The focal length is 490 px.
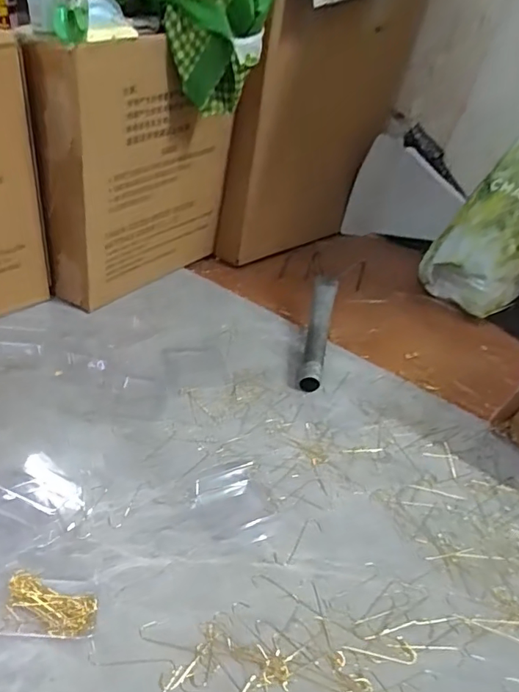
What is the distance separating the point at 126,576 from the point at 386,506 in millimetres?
258

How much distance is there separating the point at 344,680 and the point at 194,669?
10.9cm

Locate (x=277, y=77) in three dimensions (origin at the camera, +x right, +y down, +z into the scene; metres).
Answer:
(0.001, -0.323, 0.805)

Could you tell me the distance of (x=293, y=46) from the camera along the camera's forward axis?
2.630 feet

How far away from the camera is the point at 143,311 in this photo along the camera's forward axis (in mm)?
704

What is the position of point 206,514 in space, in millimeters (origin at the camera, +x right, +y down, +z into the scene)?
(-48, 156, 423)

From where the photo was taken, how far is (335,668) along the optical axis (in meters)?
0.328

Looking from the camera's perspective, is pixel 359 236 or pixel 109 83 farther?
pixel 359 236

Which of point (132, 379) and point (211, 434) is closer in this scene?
point (211, 434)

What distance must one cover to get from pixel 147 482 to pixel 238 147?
0.541 metres

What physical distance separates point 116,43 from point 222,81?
129mm

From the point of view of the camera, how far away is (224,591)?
35.9 centimetres

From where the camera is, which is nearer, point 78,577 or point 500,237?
point 78,577

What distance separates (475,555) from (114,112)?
1.904ft

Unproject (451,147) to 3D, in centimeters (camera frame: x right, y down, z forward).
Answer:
(27.9, -27.8, 102.0)

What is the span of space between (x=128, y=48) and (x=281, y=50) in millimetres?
244

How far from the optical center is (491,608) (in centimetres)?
40.8

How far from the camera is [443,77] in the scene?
1.023 meters

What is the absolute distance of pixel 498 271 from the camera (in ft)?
2.718

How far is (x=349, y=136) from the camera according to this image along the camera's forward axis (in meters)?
1.006

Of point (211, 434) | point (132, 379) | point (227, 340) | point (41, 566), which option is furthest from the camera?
point (227, 340)

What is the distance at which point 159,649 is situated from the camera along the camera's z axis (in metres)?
0.304

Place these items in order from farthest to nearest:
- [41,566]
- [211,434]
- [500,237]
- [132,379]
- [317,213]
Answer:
[317,213], [500,237], [132,379], [211,434], [41,566]
